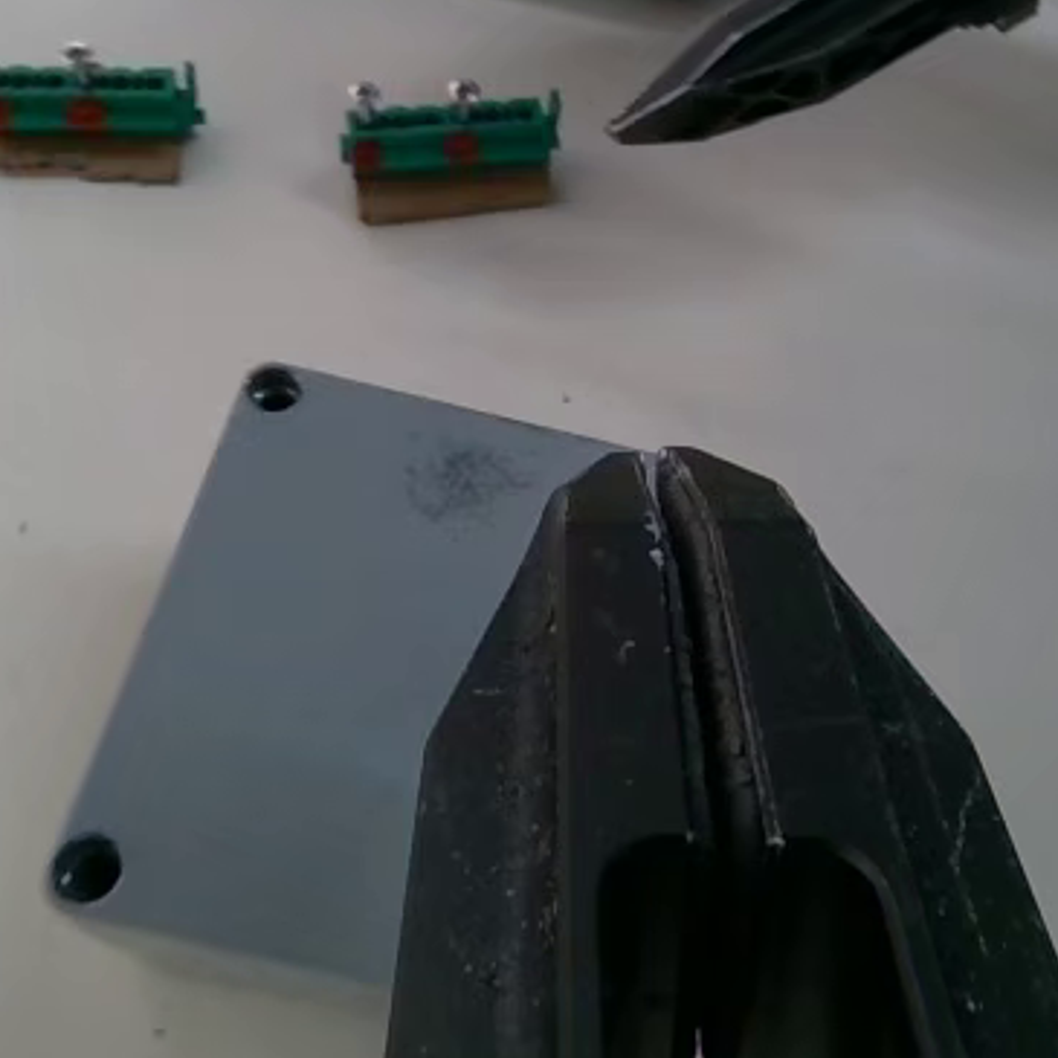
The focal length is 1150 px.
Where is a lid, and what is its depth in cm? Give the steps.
Pixel: (375, 694)
Edges: (212, 948), (433, 400)
Apparent size = √((433 − 212)² + (948 − 400)²) = 591 px
Real size ≈ 7.4 cm
Distance = focal length × real size / apparent size = 1150 × 7.4 / 591 = 14.4 cm
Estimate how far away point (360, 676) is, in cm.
14.2
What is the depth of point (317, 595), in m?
0.147
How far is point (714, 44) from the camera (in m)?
0.214
